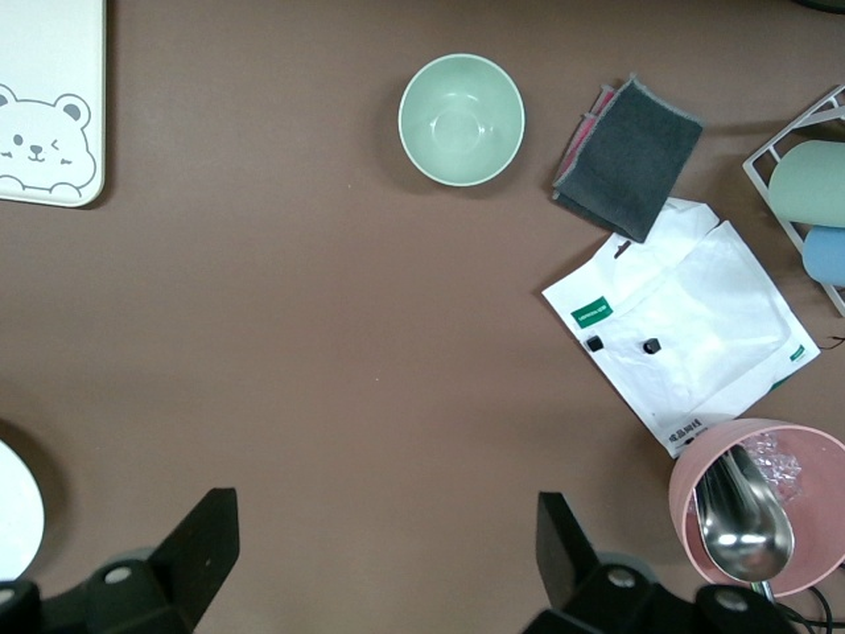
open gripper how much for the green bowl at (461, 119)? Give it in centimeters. 11.9 centimeters.
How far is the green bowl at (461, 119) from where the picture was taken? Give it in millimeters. 522 millimeters.
